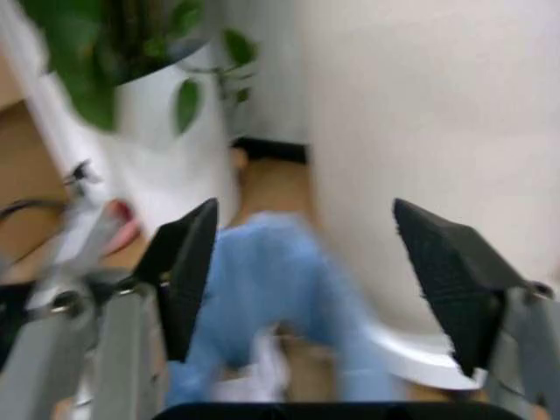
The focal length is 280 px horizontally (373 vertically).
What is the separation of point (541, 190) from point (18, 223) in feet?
4.999

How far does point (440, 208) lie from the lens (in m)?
0.324

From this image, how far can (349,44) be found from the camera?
0.309 metres

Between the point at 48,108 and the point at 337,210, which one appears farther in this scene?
the point at 48,108

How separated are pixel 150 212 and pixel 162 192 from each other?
96 mm

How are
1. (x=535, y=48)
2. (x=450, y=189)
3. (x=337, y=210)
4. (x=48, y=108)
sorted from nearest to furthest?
1. (x=535, y=48)
2. (x=450, y=189)
3. (x=337, y=210)
4. (x=48, y=108)

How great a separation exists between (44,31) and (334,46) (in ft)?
1.768

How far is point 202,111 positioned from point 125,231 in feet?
1.755

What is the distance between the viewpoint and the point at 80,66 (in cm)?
54.0

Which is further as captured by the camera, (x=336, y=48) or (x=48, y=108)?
(x=48, y=108)

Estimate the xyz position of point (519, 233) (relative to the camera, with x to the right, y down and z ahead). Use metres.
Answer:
(0.282, 0.020, 0.321)

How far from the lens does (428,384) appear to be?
0.456m

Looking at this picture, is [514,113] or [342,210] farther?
[342,210]

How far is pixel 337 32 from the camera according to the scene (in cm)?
31.7

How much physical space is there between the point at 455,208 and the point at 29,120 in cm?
139.9

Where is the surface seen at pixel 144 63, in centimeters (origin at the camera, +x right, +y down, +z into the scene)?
(-31.2, -26.1, 66.3)

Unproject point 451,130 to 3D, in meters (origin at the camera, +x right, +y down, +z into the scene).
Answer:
(0.178, -0.061, 0.284)

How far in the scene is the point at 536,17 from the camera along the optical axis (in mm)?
229

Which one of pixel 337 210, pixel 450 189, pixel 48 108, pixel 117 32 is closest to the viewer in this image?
pixel 450 189

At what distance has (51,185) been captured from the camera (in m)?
1.155

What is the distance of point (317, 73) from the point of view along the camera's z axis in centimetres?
37.7

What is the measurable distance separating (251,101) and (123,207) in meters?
0.596

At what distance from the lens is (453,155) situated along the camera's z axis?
0.293m
